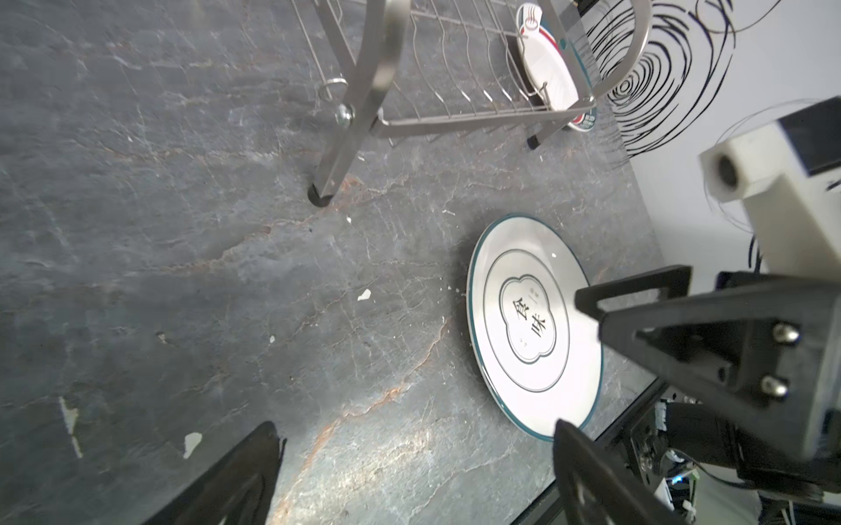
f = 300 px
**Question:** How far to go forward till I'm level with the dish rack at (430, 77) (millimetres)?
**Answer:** 301 mm

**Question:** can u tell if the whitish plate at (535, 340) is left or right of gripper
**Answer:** right

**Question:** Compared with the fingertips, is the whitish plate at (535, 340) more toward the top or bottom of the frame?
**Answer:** top

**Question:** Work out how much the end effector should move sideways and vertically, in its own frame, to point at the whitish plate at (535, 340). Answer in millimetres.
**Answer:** 124 mm right, 111 mm down

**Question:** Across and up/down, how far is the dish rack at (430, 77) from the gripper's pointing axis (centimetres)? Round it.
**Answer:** 2 cm right, 12 cm up

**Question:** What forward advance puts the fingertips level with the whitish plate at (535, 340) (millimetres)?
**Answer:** 177 mm

